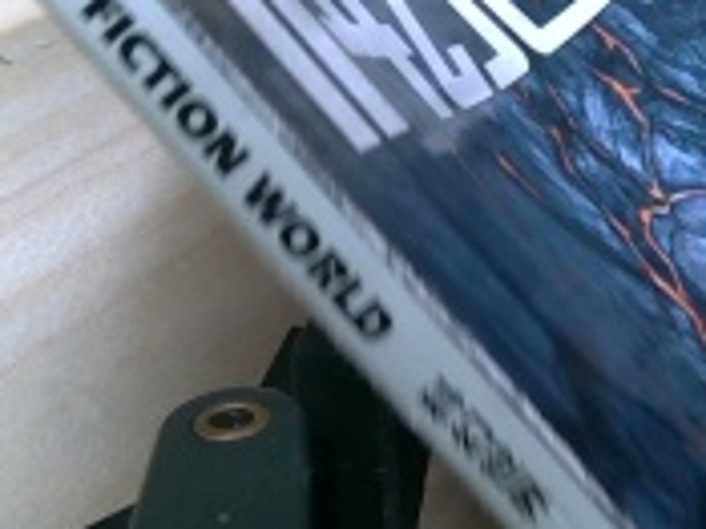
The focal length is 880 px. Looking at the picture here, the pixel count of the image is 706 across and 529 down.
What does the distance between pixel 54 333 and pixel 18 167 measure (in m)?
0.027

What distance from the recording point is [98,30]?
75mm

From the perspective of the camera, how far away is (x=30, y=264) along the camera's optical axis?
5.26 inches

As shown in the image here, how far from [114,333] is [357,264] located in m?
0.076

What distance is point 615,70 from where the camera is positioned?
0.142 metres

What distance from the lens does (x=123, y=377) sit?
128 millimetres

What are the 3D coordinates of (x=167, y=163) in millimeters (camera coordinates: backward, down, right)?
(-144, -16, -28)

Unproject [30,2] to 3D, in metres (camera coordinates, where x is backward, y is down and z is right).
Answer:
(-0.154, -0.043, -0.052)

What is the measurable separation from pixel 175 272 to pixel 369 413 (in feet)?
0.219

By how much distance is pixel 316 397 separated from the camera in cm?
7.7

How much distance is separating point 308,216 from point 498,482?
0.026 m

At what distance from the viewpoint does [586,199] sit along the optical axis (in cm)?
11.4

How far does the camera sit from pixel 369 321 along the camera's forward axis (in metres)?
0.064

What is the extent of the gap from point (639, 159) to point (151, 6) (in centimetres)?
7.9

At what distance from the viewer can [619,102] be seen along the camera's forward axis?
0.139 metres

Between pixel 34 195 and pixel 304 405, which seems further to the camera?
pixel 34 195

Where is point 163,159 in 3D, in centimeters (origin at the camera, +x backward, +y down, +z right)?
(-14.4, -1.7, -2.9)

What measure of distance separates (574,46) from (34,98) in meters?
0.087

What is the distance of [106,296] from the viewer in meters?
0.133

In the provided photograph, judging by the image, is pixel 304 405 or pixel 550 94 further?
pixel 550 94
